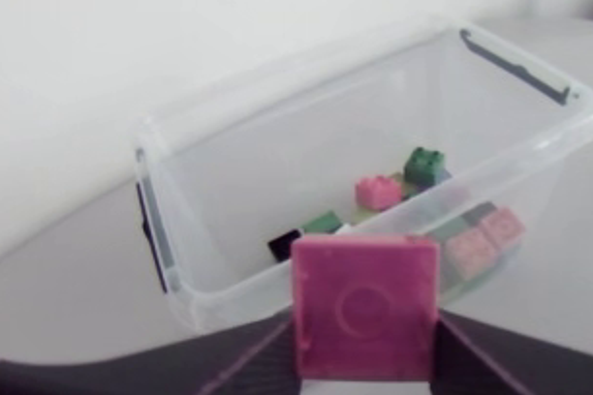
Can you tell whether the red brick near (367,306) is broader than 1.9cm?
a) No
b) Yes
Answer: b
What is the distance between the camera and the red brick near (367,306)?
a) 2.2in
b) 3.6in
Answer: b
